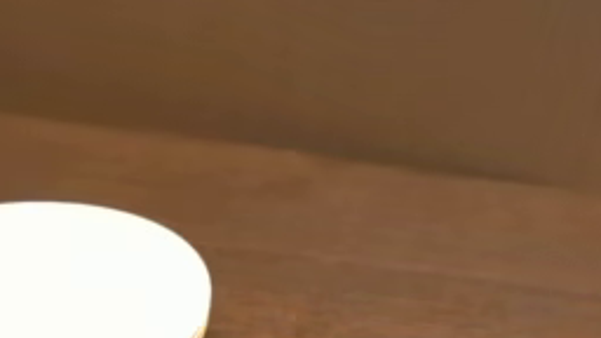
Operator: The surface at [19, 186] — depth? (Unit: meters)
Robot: 0.537 m
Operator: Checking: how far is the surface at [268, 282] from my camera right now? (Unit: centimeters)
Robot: 44.7 cm
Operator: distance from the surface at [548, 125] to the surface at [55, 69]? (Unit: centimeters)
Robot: 40.2 cm
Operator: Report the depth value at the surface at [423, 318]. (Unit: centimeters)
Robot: 42.4 cm
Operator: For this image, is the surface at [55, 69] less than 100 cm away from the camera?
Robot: Yes
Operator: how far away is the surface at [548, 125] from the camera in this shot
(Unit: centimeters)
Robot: 59.4 cm
